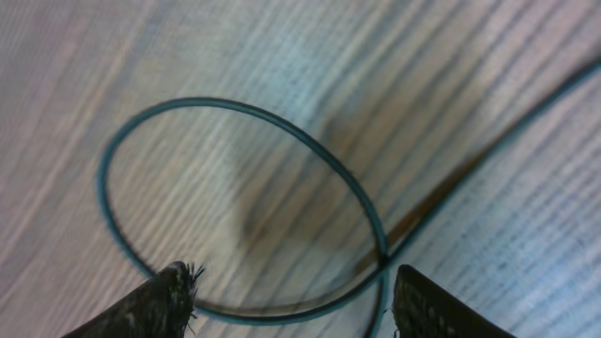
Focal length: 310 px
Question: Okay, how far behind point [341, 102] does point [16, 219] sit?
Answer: 39mm

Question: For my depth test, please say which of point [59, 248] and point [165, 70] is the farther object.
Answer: point [59, 248]

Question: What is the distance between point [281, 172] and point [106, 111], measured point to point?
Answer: 93mm

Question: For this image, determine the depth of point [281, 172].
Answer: 141mm

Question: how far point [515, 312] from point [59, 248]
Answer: 234mm

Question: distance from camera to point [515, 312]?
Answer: 135mm

